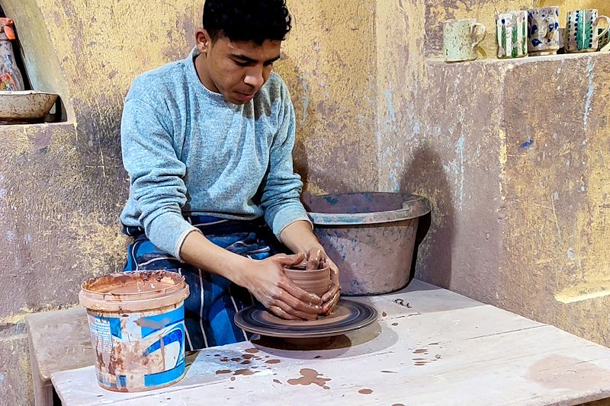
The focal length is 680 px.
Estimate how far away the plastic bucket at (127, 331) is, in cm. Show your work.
Edge pixels: (134, 271), (133, 392)
True size: about 30.2 cm
Apparent size = sqrt((134 - 133)^2 + (392 - 271)^2) = 121 px
Distance = focal length * true size / apparent size = 680 * 30.2 / 121 = 169.7 cm
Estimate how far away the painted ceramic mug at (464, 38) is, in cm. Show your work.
Edge pixels: (464, 19), (464, 61)
True size: about 15.4 cm
Apparent size = 61 - 19 = 42 px
Distance = focal length * true size / apparent size = 680 * 15.4 / 42 = 249.3 cm
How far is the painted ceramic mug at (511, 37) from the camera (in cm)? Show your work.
Edge pixels: (511, 11), (512, 58)
True size: about 16.7 cm
Apparent size = sqrt((512 - 511)^2 + (58 - 11)^2) = 47 px
Distance = focal length * true size / apparent size = 680 * 16.7 / 47 = 241.6 cm
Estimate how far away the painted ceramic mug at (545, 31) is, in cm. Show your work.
Edge pixels: (543, 7), (544, 55)
True size: about 17.2 cm
Apparent size = sqrt((544 - 543)^2 + (55 - 7)^2) = 48 px
Distance = focal length * true size / apparent size = 680 * 17.2 / 48 = 243.7 cm
